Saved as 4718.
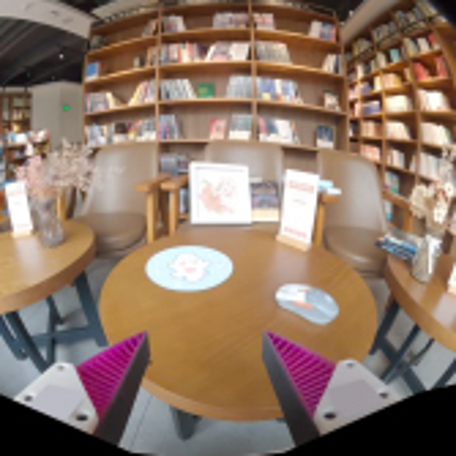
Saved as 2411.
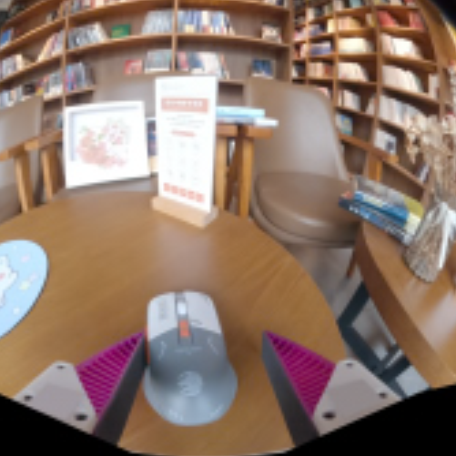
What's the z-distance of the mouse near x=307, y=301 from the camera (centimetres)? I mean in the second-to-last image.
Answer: 39.3
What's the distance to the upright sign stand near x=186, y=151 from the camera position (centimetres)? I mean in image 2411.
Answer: 32.4
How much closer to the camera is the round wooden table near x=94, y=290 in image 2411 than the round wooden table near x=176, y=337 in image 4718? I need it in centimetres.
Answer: 10.4
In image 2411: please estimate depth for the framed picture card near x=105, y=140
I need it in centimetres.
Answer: 68.8
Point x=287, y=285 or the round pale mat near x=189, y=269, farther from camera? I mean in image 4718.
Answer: round pale mat near x=189, y=269
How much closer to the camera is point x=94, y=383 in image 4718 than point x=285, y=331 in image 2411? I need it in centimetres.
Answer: 13.7
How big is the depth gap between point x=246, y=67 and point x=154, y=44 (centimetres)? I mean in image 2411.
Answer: 24.6
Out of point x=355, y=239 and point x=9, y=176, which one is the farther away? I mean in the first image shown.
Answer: point x=9, y=176
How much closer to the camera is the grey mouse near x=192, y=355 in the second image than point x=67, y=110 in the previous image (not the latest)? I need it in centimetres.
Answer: 461.3
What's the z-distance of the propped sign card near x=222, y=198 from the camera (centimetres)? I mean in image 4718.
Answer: 112.2
